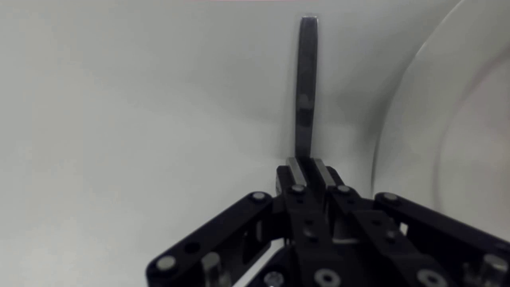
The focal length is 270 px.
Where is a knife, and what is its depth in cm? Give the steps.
Position in the image: (306, 75)
Opposite edges: (302, 157), (309, 16)
Span in pixels = sqrt((309 - 302)^2 + (157 - 16)^2) = 141 px
Real span ≈ 8.2 cm
Depth = focal length * real span / span in pixels = 270 * 8.2 / 141 = 15.7 cm
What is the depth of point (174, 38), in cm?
16.5
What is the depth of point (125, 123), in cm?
17.5
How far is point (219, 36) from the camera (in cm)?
16.4
